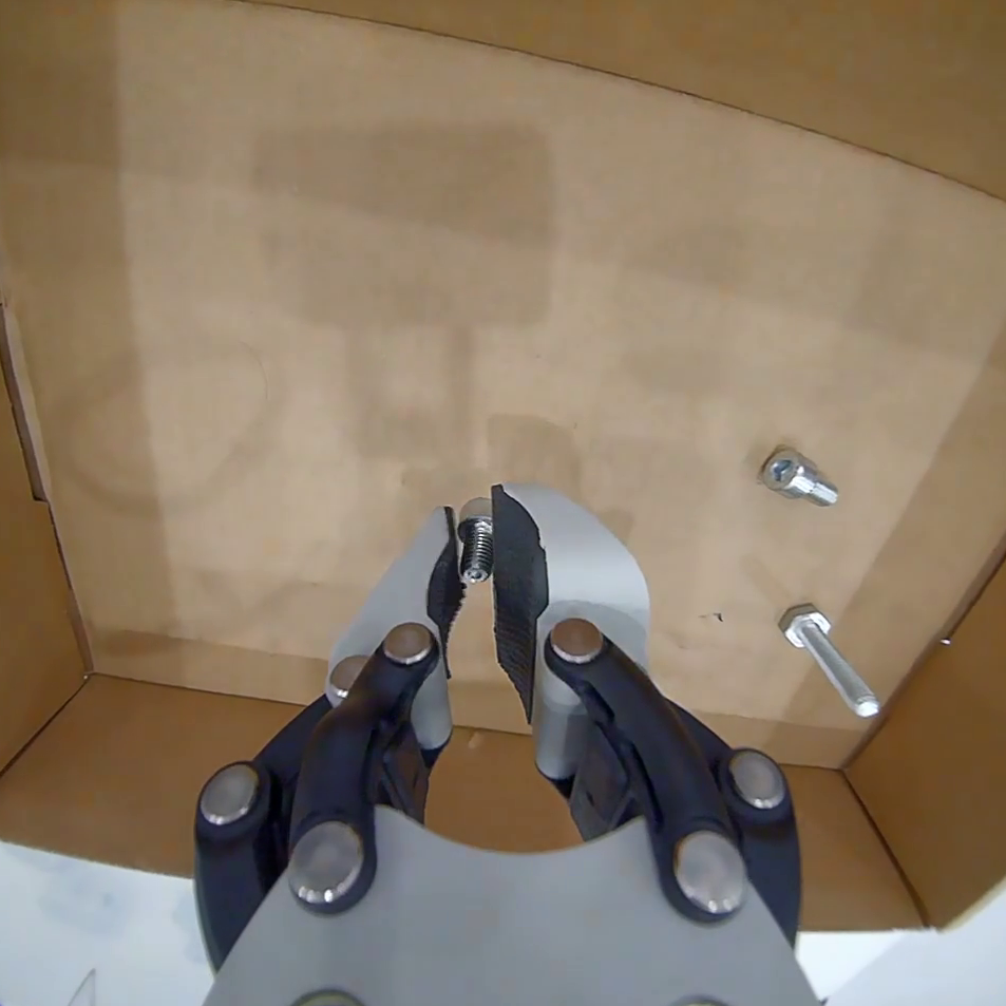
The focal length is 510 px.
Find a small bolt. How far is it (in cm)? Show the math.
Pixel: (475, 551)
Edges: (474, 500), (476, 583)
Apparent size = √((476 - 474)² + (583 - 500)²) = 83 px
Physical size ≈ 2.2 cm
Depth = focal length × physical size / apparent size = 510 × 2.2 / 83 = 13.5 cm
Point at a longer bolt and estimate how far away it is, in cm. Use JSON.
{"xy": [829, 656], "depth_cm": 15.2}
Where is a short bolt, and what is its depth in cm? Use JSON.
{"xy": [797, 478], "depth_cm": 13.7}
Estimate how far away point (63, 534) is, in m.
0.157
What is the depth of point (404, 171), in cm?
11.3
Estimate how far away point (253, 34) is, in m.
0.101
